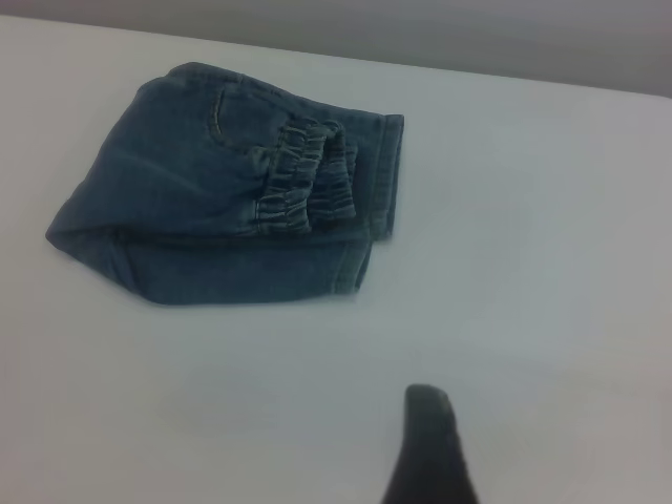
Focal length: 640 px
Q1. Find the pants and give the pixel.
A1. 189,210

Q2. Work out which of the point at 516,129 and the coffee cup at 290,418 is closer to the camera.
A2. No coffee cup in view

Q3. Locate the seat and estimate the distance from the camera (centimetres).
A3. Seat not visible

